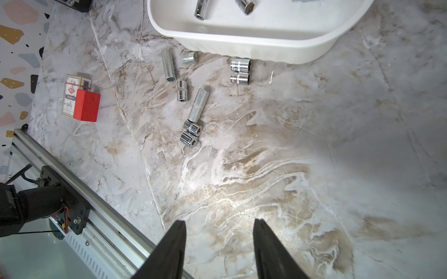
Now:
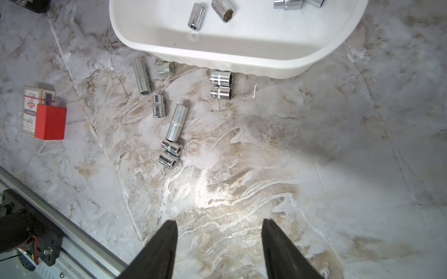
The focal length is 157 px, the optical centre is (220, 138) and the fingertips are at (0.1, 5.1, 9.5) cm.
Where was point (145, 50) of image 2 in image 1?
[176, 36]
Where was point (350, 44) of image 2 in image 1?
[366, 31]
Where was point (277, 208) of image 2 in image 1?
[289, 187]
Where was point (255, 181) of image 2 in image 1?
[269, 161]
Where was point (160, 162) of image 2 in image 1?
[182, 140]
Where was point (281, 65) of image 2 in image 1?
[297, 45]
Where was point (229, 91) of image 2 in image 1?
[248, 76]
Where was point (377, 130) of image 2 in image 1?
[390, 112]
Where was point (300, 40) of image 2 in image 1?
[317, 28]
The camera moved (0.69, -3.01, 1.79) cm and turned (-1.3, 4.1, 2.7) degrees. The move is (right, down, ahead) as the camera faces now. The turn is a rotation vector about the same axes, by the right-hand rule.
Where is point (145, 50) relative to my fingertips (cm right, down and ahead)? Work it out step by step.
Same point in image 1: (176, 36)
Lens distortion: small, but non-square pixels can throw off triangulation
Estimated depth ≈ 16.5 cm
Right of the camera ≈ -7.9 cm
Down from the camera ≈ -8.7 cm
Offset = (right, down, depth) - fingertips = (-7.9, -8.7, 16.5) - (0.1, 5.1, 9.5) = (-8.0, -13.8, 7.0) cm
Would closing now pinch that exact spot? no
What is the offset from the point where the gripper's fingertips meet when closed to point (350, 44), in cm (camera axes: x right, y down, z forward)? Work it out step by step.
Same point in image 1: (366, 31)
Lens distortion: small, but non-square pixels can throw off triangulation
Estimated depth ≈ 16.6 cm
Right of the camera ≈ 13.9 cm
Down from the camera ≈ -9.3 cm
Offset = (right, down, depth) - fingertips = (13.9, -9.3, 16.6) - (0.1, 5.1, 9.5) = (13.8, -14.4, 7.1) cm
Would closing now pinch that exact spot? no
